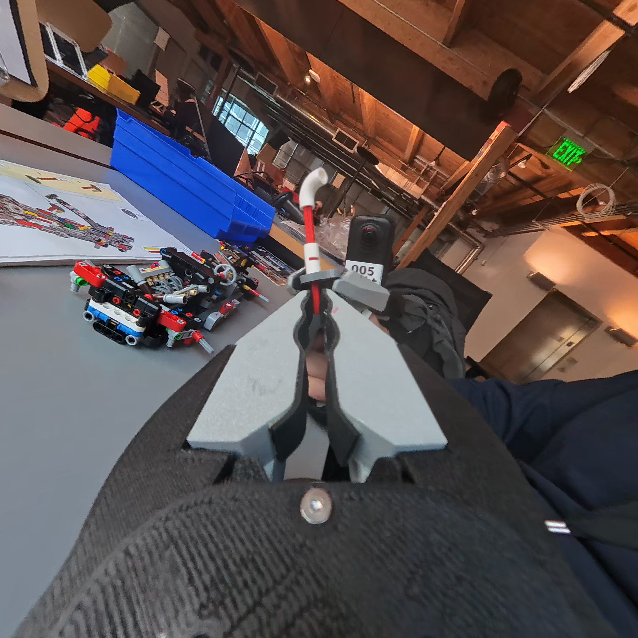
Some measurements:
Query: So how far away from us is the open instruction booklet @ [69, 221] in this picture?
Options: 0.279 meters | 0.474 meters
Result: 0.279 meters
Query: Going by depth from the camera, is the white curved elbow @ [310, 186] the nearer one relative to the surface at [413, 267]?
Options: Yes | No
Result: Yes
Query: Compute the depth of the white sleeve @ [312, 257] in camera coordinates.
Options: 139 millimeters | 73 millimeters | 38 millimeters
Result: 139 millimeters
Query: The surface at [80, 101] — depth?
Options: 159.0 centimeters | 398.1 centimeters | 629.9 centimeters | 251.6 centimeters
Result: 159.0 centimeters
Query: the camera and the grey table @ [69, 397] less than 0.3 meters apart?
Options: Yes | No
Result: Yes
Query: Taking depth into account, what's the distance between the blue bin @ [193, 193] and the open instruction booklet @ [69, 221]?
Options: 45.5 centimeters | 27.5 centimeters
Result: 27.5 centimeters
